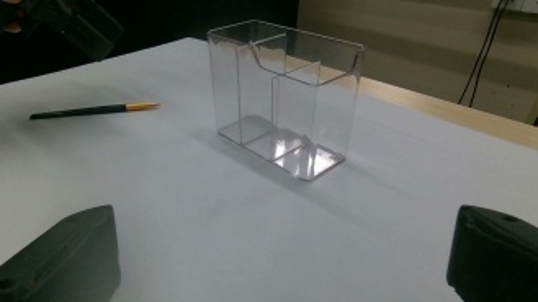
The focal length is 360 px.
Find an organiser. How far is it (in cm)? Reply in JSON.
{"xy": [304, 131], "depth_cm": 27.4}
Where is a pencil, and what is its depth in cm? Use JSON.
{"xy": [136, 106], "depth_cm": 41.8}
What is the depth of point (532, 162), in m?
0.317
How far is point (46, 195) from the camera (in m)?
0.298
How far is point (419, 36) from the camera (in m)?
1.345
